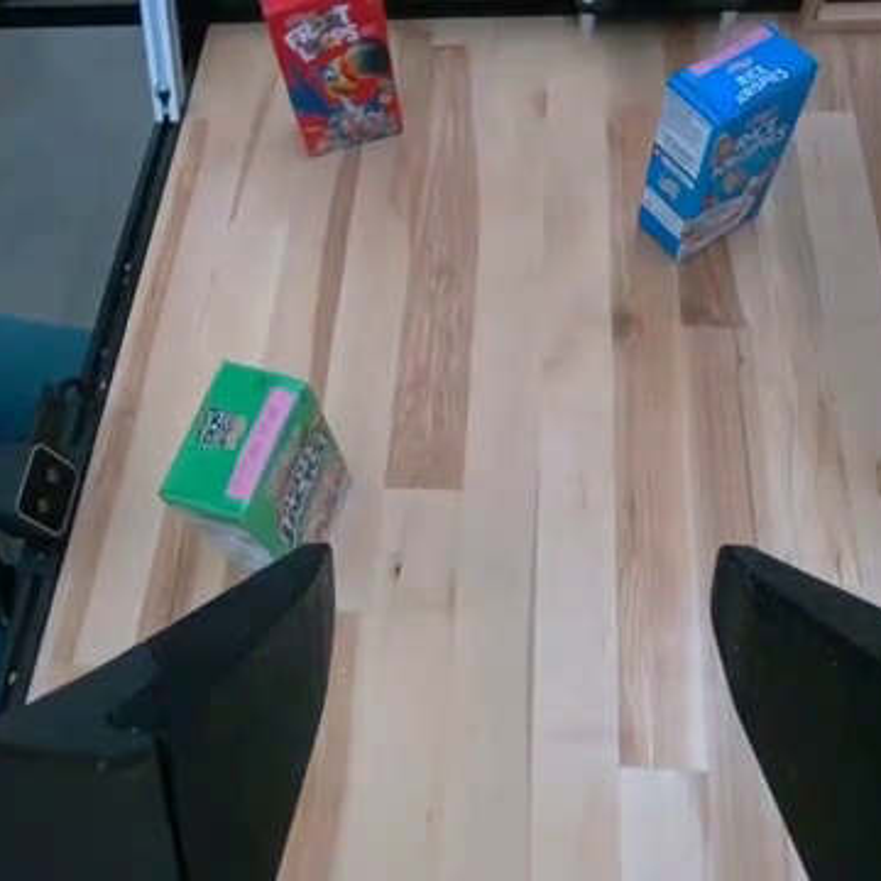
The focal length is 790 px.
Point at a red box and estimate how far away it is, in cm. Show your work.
Position in the image: (316, 59)
Opposite edges: (284, 79), (388, 51)
Apparent size = √((388 − 284)² + (79 − 51)²) = 108 px
Physical size ≈ 7.2 cm
Depth = focal length × physical size ÷ apparent size = 790 × 7.2 ÷ 108 = 52.7 cm
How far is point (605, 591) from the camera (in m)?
0.435
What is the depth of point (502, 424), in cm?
48.3
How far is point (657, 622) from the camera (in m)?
0.426
